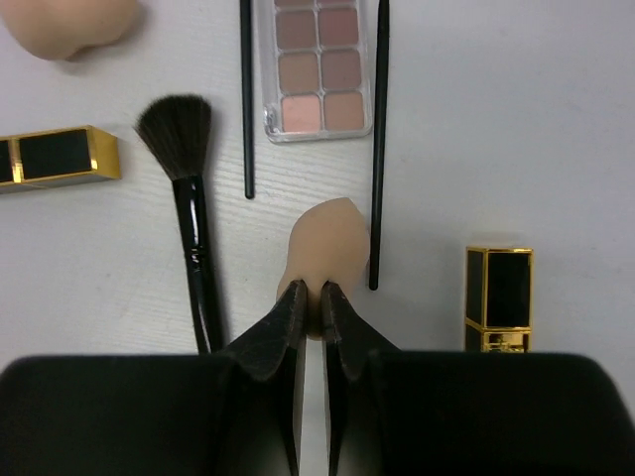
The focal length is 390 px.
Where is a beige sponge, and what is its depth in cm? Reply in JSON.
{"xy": [329, 242], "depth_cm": 16.2}
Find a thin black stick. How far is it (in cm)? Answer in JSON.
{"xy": [382, 123], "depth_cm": 19.6}
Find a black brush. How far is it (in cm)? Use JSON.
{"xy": [175, 126], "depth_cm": 19.1}
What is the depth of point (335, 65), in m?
0.195
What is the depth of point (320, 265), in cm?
15.3
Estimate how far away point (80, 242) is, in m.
0.200
